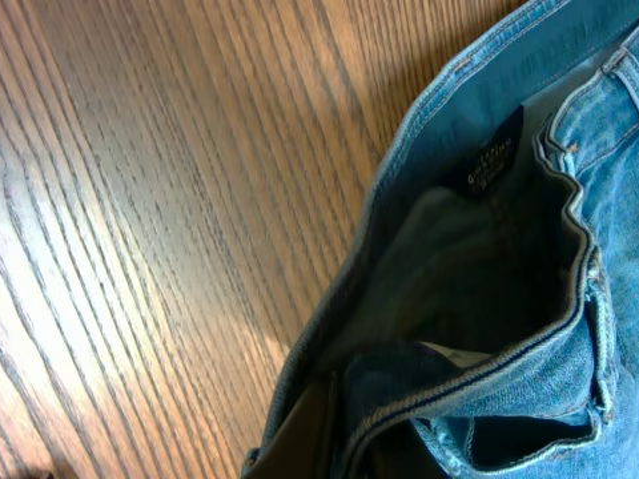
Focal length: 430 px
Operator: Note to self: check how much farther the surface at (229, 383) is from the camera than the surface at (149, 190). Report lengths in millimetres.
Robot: 30 mm.
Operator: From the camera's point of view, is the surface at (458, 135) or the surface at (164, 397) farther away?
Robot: The surface at (164, 397).
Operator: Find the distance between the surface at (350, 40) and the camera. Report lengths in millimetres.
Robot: 187 mm.
